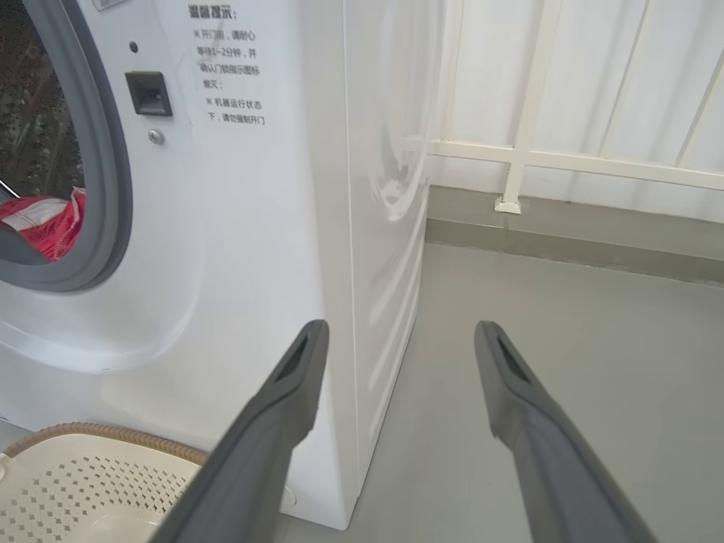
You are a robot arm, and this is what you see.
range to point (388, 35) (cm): 23.2
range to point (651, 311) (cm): 73.6
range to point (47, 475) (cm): 39.2
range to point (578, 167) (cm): 88.0
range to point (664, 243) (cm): 88.6
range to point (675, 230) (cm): 93.5
